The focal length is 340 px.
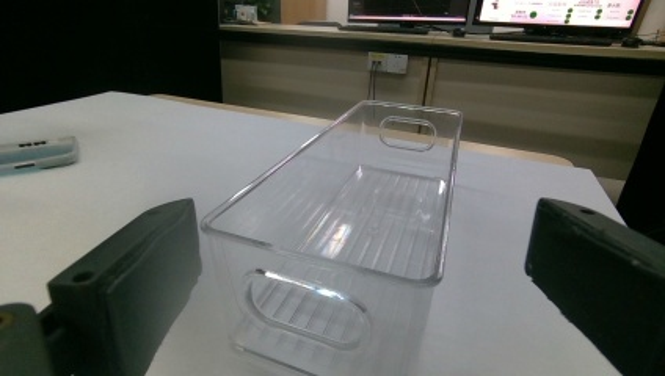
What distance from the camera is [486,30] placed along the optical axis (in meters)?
1.576

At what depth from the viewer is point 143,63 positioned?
1297 millimetres

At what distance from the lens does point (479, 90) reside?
4.654 ft

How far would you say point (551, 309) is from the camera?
0.204 meters

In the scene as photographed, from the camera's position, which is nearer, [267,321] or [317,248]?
[267,321]

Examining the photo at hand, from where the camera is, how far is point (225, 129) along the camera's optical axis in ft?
1.571

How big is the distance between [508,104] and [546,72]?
16.8 centimetres

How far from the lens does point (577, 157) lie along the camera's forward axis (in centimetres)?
141.1

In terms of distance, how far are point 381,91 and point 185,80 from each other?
33.53 inches

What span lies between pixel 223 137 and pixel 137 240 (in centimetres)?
40.7

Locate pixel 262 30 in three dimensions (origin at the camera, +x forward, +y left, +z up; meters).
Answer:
(1.255, 0.256, 0.580)

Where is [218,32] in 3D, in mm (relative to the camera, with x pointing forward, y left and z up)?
(1315, 439, 602)

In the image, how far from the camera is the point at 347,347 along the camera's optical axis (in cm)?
14.4

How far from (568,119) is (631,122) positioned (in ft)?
0.687

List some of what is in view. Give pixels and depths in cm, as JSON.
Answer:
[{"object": "bin", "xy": [353, 204], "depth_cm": 30.6}, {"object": "phone", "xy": [36, 154], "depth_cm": 36.3}]

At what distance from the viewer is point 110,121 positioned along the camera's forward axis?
497 millimetres

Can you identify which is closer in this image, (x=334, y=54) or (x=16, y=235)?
(x=16, y=235)

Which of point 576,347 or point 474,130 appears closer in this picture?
point 576,347
